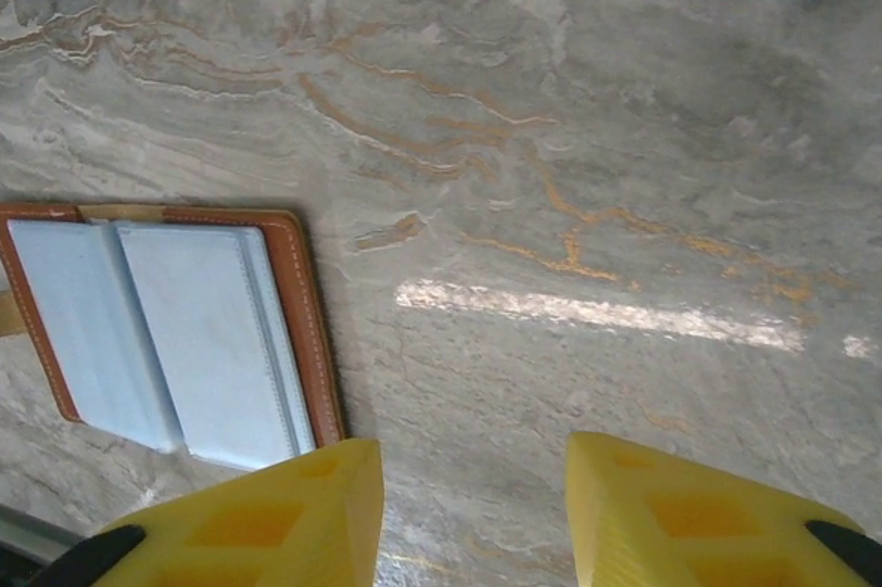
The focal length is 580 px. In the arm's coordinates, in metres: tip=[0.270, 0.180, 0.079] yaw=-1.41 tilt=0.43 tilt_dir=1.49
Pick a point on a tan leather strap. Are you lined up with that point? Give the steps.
Tan leather strap: pixel (5, 312)
Spot straight below the gripper: (577, 297)
Gap right in the picture ≈ -0.247 m
Gap up in the picture ≈ -0.043 m
Picture right, in the arm's axes = (cos(yaw), sin(yaw)) = (cos(-1.41), sin(-1.41)) = (0.160, -0.987)
Picture up, in the arm's axes = (-sin(yaw), cos(yaw)) = (0.987, 0.160)
Move = gap right × picture right + gap up × picture up = -0.247 × (0.160, -0.987) + (-0.043) × (0.987, 0.160) = (-0.082, 0.237) m
Goal = tip + move = (0.270, 0.180) + (-0.082, 0.237) = (0.188, 0.417) m
Length of the move = √((-0.082)² + 0.237²) = 0.251 m
Lined up (within 0.02 m)? 0.251 ≥ 0.02, so no
